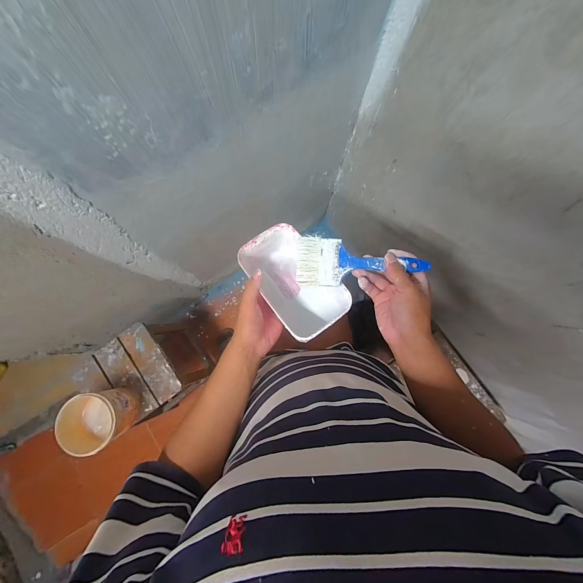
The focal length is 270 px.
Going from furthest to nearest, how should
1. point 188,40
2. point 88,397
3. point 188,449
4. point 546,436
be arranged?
point 546,436 → point 88,397 → point 188,40 → point 188,449

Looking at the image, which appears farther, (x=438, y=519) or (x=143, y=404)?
(x=143, y=404)

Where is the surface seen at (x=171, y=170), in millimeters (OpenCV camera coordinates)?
(-281, -285, 627)

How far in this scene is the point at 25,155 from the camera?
1.403 feet

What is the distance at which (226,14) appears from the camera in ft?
1.360

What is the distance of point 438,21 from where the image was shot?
1.658 feet

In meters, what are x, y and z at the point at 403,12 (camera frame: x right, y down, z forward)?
(0.230, -0.572, 0.546)

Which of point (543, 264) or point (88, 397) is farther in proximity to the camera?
point (88, 397)

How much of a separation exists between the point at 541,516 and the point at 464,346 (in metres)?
1.002

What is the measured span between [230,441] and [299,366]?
14.6 cm

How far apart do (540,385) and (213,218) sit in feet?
3.773

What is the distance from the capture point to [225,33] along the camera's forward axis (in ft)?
1.436

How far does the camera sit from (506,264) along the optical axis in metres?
0.690

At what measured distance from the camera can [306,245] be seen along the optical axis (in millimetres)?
410

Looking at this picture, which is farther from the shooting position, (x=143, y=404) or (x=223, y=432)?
(x=143, y=404)

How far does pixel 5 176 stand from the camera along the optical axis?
436 mm

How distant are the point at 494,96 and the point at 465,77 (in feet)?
0.222

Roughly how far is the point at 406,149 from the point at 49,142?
788 millimetres

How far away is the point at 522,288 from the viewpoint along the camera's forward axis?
693 mm

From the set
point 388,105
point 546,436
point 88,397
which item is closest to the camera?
point 388,105

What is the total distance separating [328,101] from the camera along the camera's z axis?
71.9 cm

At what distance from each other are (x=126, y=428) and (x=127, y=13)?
100.6 cm

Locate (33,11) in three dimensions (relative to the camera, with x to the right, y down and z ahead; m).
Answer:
(-0.296, -0.322, 0.306)
